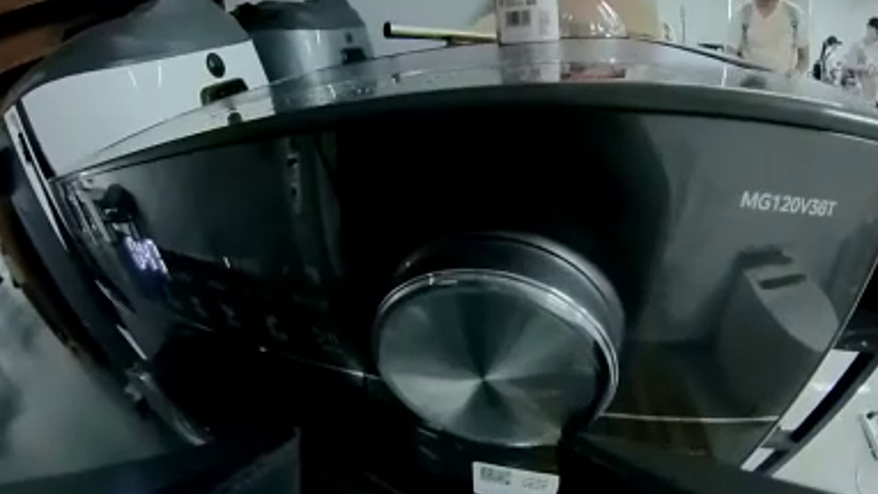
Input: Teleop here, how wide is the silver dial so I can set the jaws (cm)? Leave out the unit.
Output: 5.8
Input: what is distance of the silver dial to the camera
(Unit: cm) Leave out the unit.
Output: 7.7
